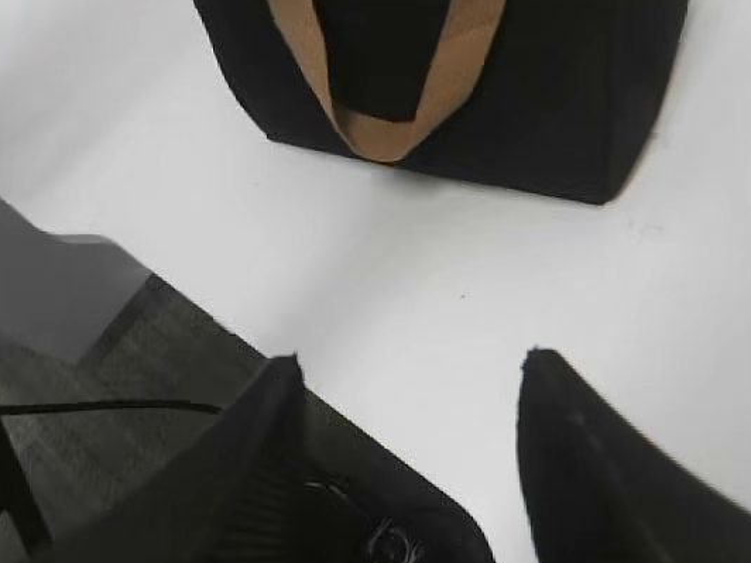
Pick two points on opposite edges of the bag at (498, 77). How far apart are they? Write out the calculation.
True size ~ 26.9 cm
Endpoints: (226, 77), (668, 77)
Size in pixels = 668 - 226 = 442 px
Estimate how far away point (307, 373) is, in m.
0.414
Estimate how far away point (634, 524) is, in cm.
7.1
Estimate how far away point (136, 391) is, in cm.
133.3
